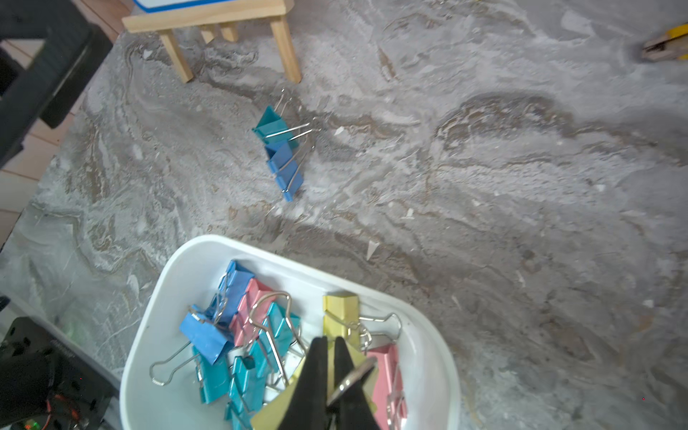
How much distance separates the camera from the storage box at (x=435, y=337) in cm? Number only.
15.0
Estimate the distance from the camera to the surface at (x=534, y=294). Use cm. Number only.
19.6
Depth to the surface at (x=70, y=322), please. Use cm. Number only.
31.1
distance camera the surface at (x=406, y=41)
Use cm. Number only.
28.5
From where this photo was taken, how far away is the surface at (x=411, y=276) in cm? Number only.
22.3
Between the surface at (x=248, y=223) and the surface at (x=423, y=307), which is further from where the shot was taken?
surface at (x=248, y=223)
